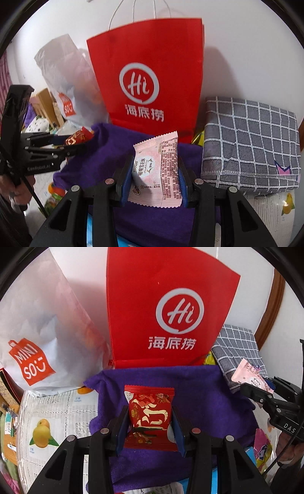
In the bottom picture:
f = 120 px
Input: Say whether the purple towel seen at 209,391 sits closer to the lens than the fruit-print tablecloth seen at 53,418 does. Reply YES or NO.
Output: NO
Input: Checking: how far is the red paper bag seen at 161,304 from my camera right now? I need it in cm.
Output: Maybe 14.4 centimetres.
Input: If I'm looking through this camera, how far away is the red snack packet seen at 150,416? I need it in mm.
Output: About 99 millimetres from the camera.
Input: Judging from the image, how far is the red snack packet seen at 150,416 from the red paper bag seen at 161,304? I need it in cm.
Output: Somewhere around 14.9 centimetres.
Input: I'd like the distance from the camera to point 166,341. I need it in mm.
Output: The camera is 204 millimetres from point 166,341.
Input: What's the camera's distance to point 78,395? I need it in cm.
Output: About 21.4 centimetres.
